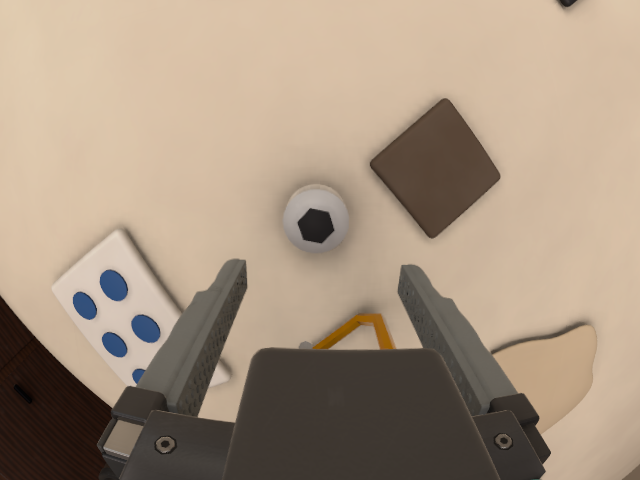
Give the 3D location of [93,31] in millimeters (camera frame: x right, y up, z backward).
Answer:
(-174, 160, -166)

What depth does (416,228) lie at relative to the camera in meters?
0.221

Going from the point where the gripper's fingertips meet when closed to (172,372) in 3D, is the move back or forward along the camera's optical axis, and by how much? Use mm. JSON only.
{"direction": "back", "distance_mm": 88}

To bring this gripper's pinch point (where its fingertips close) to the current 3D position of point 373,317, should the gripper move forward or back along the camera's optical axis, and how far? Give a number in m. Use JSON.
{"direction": "forward", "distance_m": 0.053}

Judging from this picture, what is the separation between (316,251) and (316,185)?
0.041m

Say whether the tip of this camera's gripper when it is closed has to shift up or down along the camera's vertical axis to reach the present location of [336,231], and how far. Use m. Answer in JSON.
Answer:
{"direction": "up", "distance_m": 0.024}

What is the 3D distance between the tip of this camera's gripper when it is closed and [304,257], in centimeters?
6.2

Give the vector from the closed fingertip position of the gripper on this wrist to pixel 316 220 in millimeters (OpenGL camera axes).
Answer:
(-4, 30, -13)

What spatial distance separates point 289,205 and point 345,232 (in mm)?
37

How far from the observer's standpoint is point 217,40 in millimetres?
177

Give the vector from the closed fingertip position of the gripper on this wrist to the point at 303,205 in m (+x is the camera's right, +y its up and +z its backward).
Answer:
(-0.011, 0.039, -0.016)

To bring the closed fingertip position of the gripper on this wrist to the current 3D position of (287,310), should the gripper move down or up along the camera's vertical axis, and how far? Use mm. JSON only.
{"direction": "down", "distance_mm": 35}

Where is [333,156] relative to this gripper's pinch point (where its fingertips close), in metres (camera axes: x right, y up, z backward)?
(0.007, 0.074, -0.037)

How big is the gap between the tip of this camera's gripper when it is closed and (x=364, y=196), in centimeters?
7.3

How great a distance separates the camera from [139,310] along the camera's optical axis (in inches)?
9.00

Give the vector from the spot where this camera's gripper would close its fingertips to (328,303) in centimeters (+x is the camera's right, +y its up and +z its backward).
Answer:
(0.5, -2.9, -7.3)

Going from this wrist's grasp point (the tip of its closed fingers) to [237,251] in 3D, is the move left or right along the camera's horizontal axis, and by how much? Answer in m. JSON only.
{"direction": "left", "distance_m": 0.061}

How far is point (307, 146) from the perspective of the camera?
20.2 centimetres

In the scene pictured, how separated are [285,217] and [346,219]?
3.6 cm

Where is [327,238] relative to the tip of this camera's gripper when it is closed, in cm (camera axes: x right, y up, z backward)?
(0.2, 2.0, -2.1)
